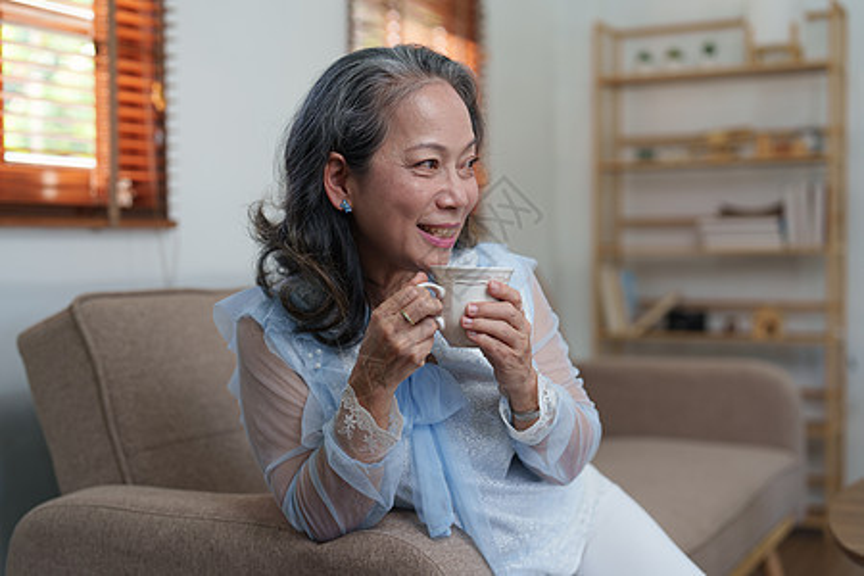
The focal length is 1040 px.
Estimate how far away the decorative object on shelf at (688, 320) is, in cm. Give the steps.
Opposite edges: (664, 318), (707, 320)
Actual size ≈ 16.3 cm
Apparent size = √((707 - 664)² + (320 - 318)²) = 43 px
Distance from the camera = focal length × actual size / apparent size = 1040 × 16.3 / 43 = 394.2 cm
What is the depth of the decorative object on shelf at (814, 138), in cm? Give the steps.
Opposite edges: (812, 126), (813, 153)
Actual size ≈ 9.4 cm
Apparent size = √((813 - 812)² + (153 - 126)²) = 27 px
Distance from the camera = focal length × actual size / apparent size = 1040 × 9.4 / 27 = 362.1 cm
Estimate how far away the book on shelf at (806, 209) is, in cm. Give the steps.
Opposite edges: (804, 181), (804, 247)
Actual size ≈ 23.2 cm
Apparent size = 247 - 181 = 66 px
Distance from the camera = focal length × actual size / apparent size = 1040 × 23.2 / 66 = 365.6 cm
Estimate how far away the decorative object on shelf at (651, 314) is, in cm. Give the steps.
Opposite edges: (630, 334), (677, 293)
Actual size ≈ 23.8 cm
Apparent size = √((677 - 630)² + (334 - 293)²) = 62 px
Distance from the camera = focal length × actual size / apparent size = 1040 × 23.8 / 62 = 399.2 cm
